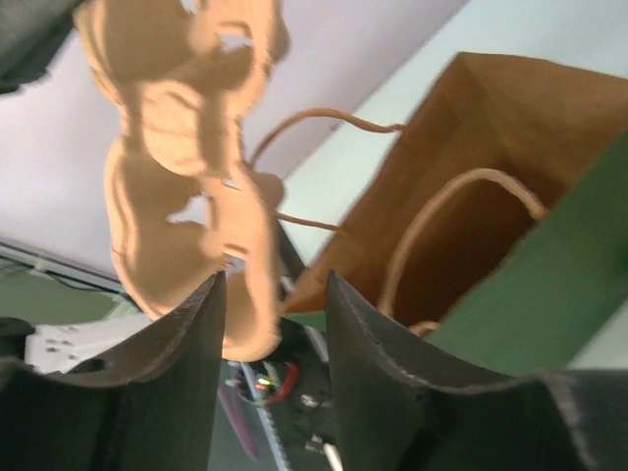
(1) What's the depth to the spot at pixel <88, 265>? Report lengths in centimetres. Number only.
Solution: 74.0
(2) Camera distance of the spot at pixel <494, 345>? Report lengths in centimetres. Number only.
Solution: 27.9
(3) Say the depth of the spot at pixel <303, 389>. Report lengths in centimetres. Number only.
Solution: 54.6
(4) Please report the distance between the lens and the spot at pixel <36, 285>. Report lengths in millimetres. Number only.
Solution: 673
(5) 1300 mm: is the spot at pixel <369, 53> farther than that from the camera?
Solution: no
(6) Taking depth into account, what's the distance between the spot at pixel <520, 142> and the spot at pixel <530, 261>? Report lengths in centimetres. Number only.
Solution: 12.3
